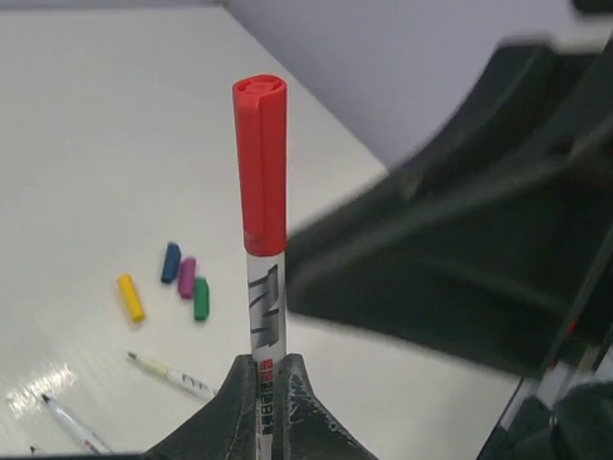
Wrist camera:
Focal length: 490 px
the red cap near (260, 96), width
1 cm
Figure out the length of the red cap near (260, 96).
(1) 6 cm
(2) 4 cm
(2) 4 cm
Estimate the distance between the camera and the red cap near (260, 96).
(1) 10 cm
(2) 15 cm
(1) 10 cm
How far do you reckon the red cap near (260, 96) is from the purple cap near (187, 265)?
(1) 18 cm
(2) 36 cm
(2) 36 cm
Where along the depth axis is the purple cap near (187, 265), counting from the camera?
(1) 5 cm
(2) 10 cm
(3) 21 cm
(4) 45 cm
(4) 45 cm
